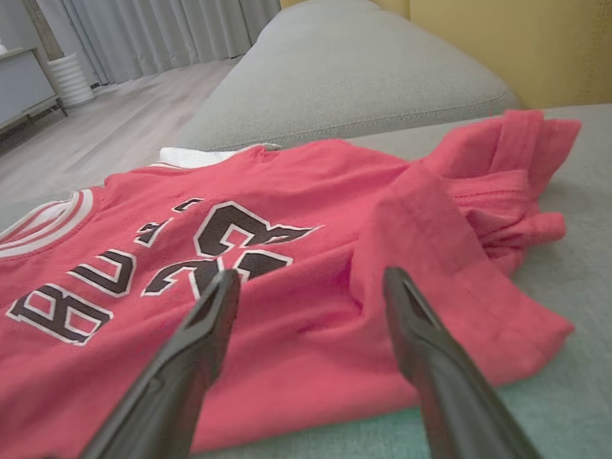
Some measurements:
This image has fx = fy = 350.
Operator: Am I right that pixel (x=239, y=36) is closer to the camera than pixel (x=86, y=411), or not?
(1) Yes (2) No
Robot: 2
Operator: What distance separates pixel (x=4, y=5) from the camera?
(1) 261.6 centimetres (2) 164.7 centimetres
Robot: 1
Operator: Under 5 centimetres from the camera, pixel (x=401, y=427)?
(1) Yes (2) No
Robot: 2
